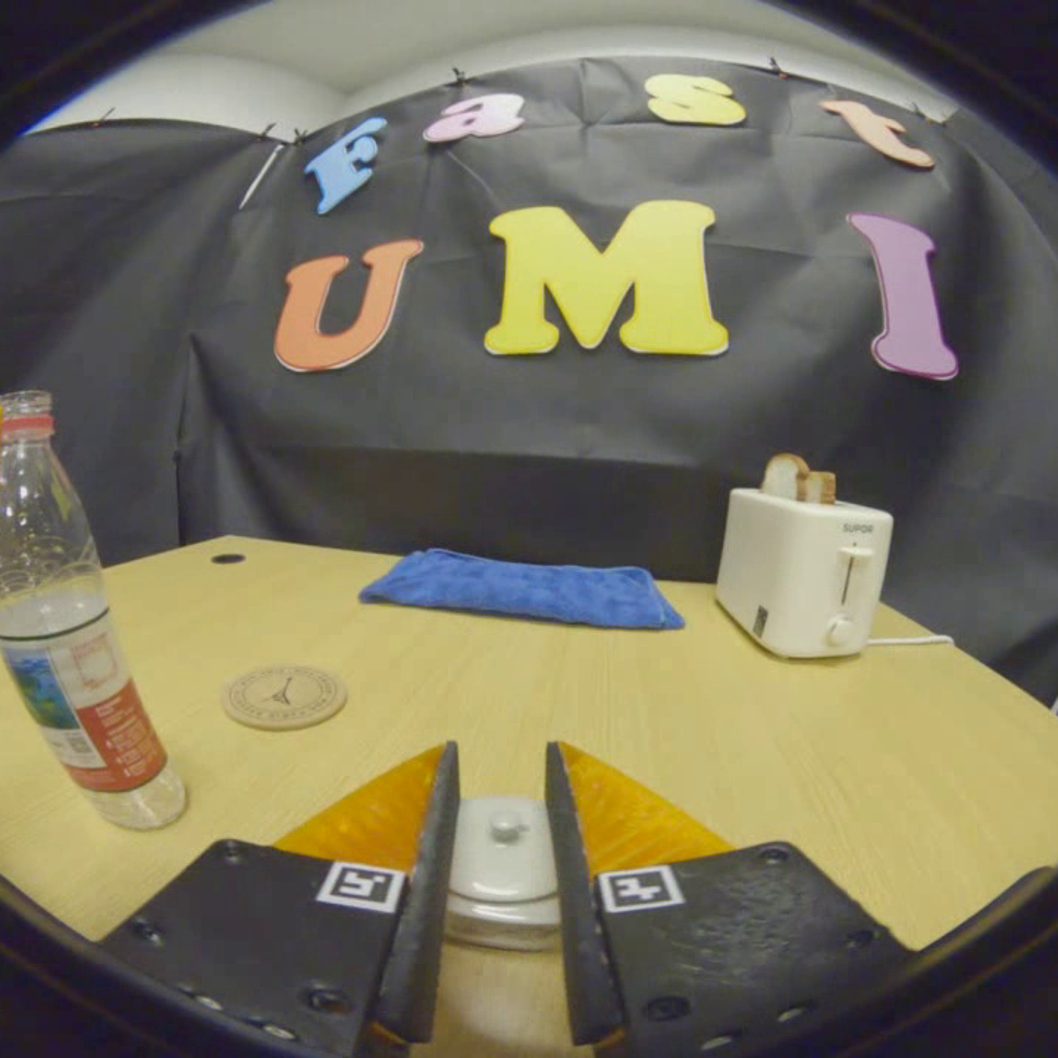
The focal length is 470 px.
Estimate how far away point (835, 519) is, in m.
0.340
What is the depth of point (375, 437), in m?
0.717
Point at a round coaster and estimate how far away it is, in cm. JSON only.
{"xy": [288, 695], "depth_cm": 28.8}
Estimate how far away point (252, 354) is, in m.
0.788
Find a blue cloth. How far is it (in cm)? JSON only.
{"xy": [438, 578], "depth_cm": 55.1}
